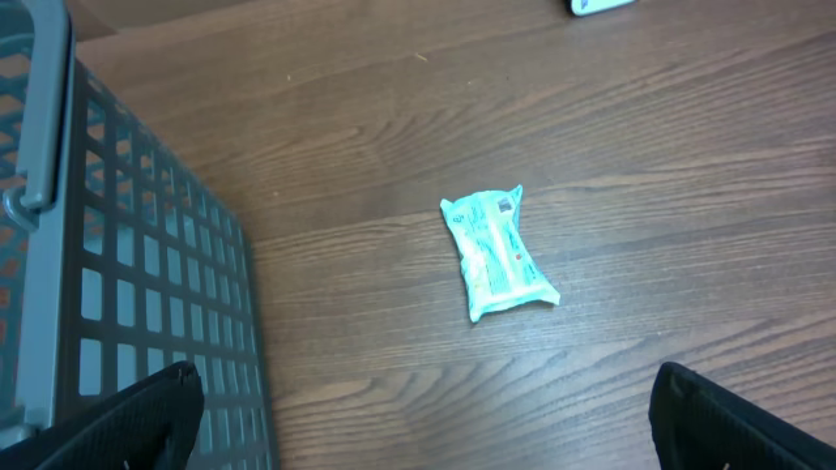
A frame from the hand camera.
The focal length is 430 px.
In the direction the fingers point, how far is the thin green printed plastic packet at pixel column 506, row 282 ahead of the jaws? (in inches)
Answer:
10.2 in
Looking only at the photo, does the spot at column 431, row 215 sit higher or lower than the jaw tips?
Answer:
higher
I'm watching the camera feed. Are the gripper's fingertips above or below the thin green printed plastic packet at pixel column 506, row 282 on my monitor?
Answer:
below
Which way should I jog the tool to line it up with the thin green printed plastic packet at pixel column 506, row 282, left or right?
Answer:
right
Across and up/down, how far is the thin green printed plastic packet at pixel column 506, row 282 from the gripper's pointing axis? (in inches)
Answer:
right by 3.1 in, down by 5.4 in
